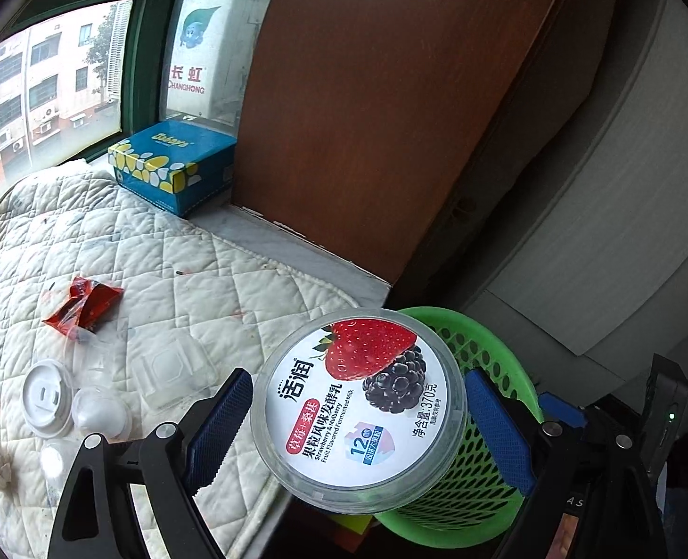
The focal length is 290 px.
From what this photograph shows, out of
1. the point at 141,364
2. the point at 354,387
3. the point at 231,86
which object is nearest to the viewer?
the point at 354,387

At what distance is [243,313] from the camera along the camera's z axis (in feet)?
1.05

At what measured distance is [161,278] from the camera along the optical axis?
31.6 cm

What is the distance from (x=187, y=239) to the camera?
366 millimetres

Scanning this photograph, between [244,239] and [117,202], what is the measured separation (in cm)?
26.0

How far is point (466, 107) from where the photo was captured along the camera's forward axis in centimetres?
23.8

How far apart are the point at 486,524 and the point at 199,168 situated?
1.870 ft

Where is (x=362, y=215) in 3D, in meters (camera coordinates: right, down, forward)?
(0.023, -0.083, 0.372)

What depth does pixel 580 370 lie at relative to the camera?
2.016 feet

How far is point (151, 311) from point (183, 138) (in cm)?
31.6

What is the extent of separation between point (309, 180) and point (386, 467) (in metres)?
0.35

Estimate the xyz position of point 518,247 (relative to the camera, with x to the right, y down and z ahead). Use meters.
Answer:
(0.361, -0.070, 0.525)

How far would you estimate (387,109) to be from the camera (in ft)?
0.90

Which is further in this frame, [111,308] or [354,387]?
[111,308]

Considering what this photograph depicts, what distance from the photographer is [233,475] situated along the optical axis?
0.654 ft

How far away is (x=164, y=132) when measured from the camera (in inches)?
16.27

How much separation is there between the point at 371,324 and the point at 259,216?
0.36 meters

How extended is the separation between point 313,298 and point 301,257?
0.266 feet

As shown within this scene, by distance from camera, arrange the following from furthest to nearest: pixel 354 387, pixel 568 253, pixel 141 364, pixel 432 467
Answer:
pixel 568 253 > pixel 141 364 > pixel 354 387 > pixel 432 467

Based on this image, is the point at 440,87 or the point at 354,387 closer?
the point at 354,387

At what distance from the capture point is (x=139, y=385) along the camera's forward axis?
8.35 inches

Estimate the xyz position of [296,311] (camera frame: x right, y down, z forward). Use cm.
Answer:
(-5.6, 3.8, 34.1)
